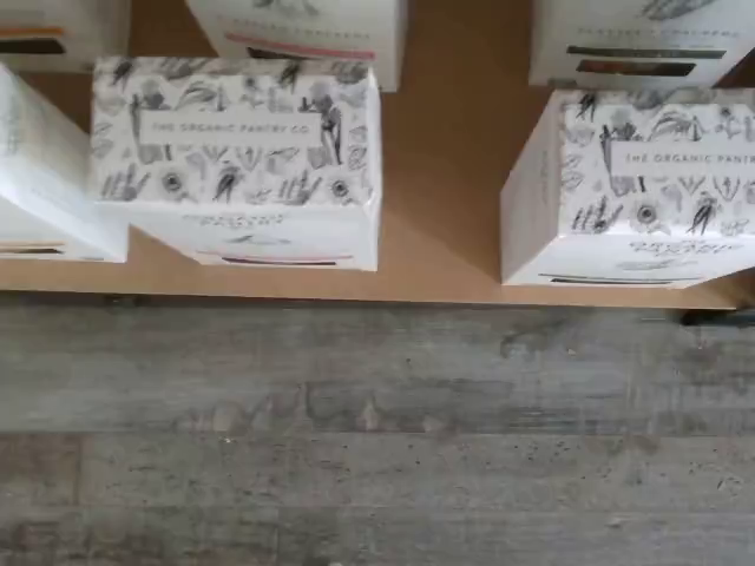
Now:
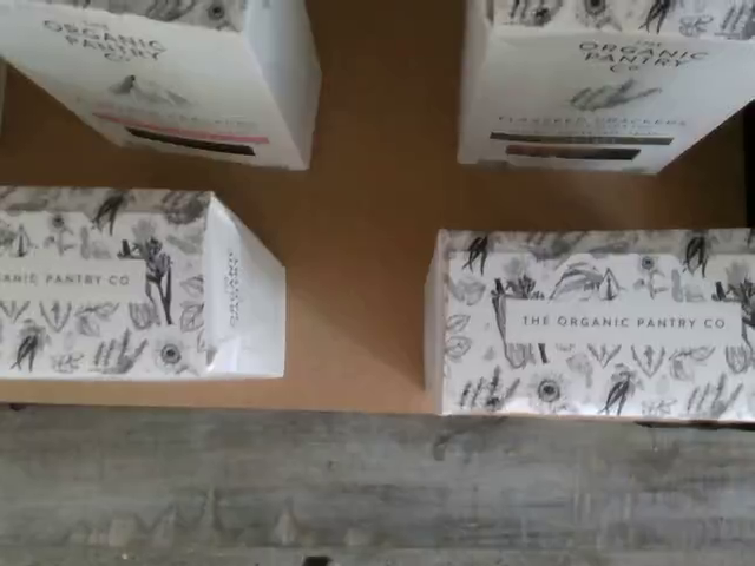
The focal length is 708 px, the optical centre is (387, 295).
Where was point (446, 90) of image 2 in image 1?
[518, 20]
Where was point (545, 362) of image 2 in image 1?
[644, 191]
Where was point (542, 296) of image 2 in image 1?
[641, 138]
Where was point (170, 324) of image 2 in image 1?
[340, 164]
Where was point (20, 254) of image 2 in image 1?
[220, 108]
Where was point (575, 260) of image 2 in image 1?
[668, 109]
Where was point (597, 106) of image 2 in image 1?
[665, 16]
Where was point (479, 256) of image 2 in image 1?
[589, 108]
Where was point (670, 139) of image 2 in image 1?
[722, 53]
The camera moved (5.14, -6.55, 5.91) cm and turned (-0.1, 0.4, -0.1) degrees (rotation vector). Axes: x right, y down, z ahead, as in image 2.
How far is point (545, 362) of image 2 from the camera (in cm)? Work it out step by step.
In image 1: (644, 191)
Lens distortion: small
Corrected for the turn = (644, 191) rotated by (0.1, -0.4, 0.1) degrees = (639, 190)
Disparity in y = 190 - 362 = -172 px
Pixels from centre = 190 - 295 = -105 px
Depth = (focal length · move down - pixels from centre · move ahead) / disparity = (708 · (-6.55) - (-105) · 5.91) / (-172) = (-4637.4 - (-620.55)) / (-172) = -4016.85 / (-172) = 23.4 cm
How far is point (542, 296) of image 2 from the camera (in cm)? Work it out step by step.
In image 1: (641, 138)
Lens distortion: small
Corrected for the turn = (641, 138) rotated by (0.1, -0.4, 0.1) degrees = (636, 138)
Disparity in y = 138 - 296 = -158 px
Pixels from centre = 138 - 295 = -157 px
Depth = (focal length · move down - pixels from centre · move ahead) / disparity = (708 · (-6.55) - (-157) · 5.91) / (-158) = (-4637.4 - (-927.87)) / (-158) = -3709.53 / (-158) = 23.5 cm
